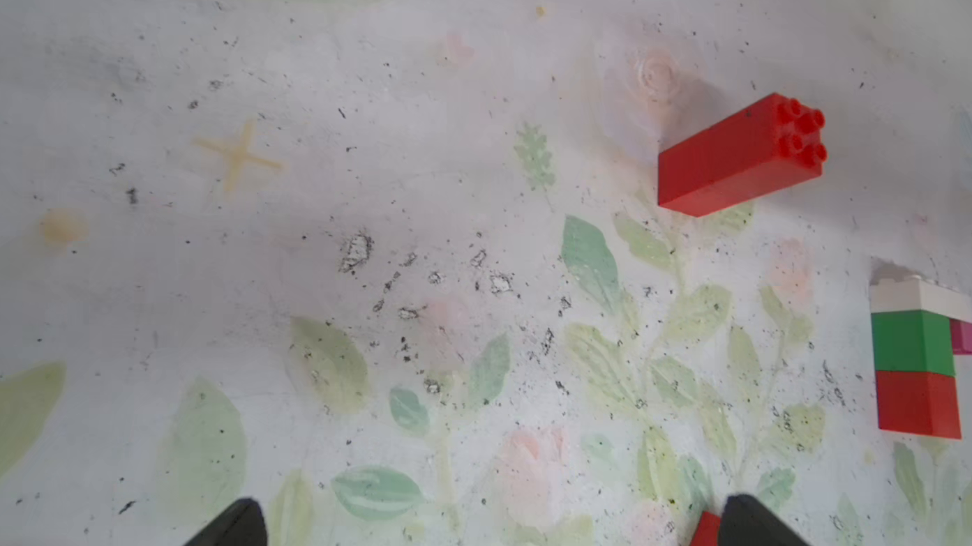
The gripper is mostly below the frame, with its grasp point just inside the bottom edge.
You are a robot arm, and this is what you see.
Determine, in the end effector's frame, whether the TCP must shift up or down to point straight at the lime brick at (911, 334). Down.
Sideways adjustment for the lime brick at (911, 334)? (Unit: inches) 11.1 inches to the right.
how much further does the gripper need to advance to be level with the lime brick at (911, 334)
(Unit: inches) Approximately 7.9 inches.
